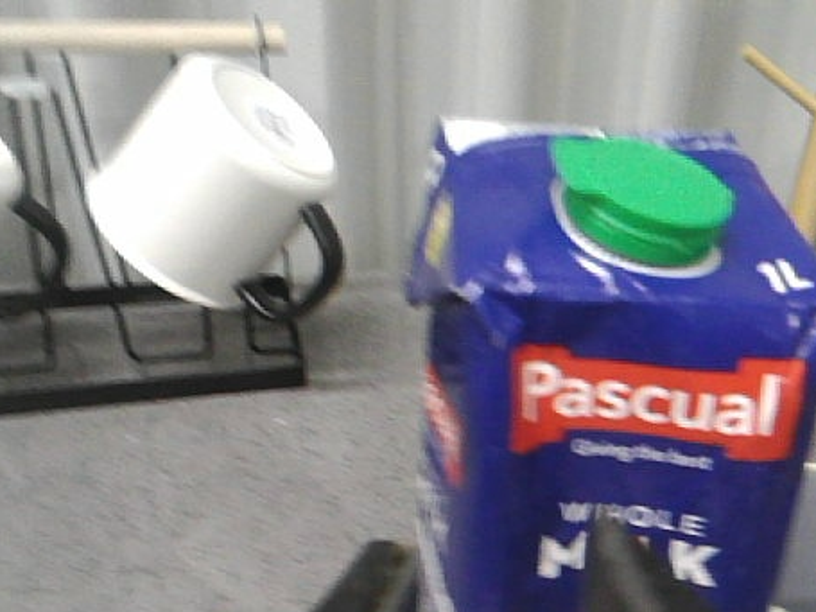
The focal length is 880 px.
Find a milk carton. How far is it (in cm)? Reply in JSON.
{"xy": [635, 314], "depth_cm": 15.7}
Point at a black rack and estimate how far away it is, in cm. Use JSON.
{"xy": [70, 345], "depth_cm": 51.1}
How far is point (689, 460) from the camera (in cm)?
17.1
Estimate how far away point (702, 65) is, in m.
0.640
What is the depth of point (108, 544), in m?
0.372
